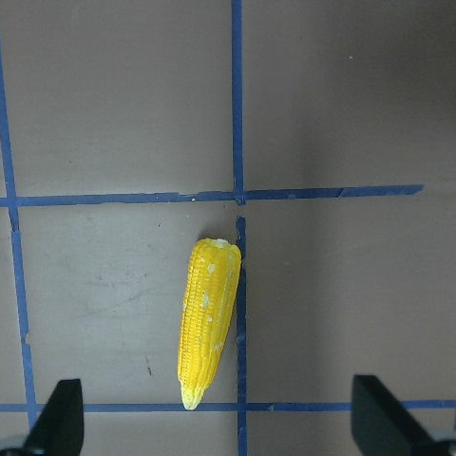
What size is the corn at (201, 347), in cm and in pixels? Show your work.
Real span ≈ 18.3 cm
Edges: (192, 408), (218, 239)
Apparent span = sqrt((218 - 192)^2 + (408 - 239)^2) = 171 px
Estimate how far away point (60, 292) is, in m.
0.49
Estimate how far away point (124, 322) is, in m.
0.49
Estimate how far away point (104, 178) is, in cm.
46.1
